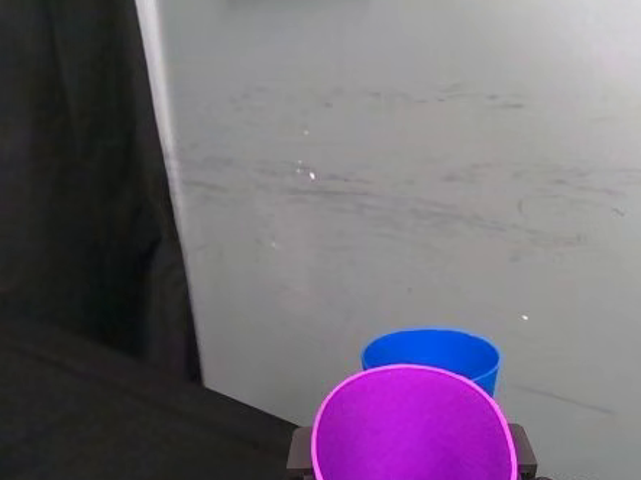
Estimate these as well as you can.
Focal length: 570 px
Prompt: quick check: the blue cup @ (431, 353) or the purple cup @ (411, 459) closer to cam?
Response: purple cup

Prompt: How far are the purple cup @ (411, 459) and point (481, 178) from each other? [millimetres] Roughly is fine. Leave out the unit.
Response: 519

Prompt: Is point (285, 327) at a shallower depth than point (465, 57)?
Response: No

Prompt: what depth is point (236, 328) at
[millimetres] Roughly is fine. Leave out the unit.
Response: 1016

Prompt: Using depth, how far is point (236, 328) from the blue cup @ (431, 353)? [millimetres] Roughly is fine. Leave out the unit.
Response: 764

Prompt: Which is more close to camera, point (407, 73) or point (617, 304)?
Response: point (617, 304)

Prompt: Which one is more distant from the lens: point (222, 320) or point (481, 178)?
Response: point (222, 320)

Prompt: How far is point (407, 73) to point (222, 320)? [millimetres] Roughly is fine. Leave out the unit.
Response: 571

